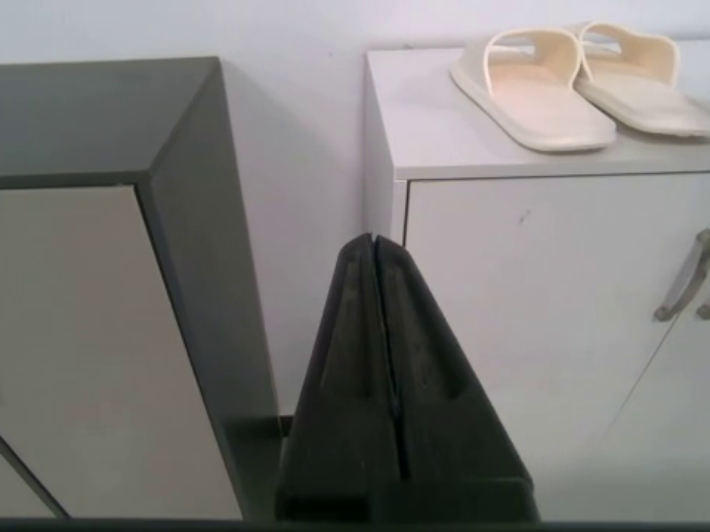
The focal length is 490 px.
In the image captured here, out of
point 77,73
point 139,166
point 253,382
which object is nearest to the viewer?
point 139,166

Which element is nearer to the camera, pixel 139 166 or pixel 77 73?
pixel 139 166

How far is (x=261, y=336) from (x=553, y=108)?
50.5 centimetres

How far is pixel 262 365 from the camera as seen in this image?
0.72 meters

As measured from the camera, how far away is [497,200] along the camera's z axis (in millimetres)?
325

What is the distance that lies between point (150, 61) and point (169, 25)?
4.0cm

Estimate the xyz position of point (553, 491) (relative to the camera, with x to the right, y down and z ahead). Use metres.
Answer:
(0.246, 0.280, 0.600)

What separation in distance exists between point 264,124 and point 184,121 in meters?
0.18

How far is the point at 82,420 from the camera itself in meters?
0.45

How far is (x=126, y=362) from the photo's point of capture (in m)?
0.40

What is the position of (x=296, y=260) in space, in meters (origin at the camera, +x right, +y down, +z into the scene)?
(-0.081, -0.007, 0.656)

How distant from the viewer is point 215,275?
1.482 feet

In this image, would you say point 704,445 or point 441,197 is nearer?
point 441,197

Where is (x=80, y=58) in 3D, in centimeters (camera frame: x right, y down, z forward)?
(-27.9, -21.1, 47.5)

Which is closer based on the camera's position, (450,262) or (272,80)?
(450,262)

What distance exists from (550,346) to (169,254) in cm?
32.1

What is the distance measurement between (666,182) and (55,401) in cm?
53.1

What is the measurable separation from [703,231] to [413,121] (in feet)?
0.74

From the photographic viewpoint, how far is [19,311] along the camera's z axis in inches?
14.17

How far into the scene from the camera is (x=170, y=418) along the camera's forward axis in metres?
0.45

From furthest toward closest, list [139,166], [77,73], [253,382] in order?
[253,382] → [77,73] → [139,166]

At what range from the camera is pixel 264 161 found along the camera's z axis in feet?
1.85

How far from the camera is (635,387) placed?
1.533ft
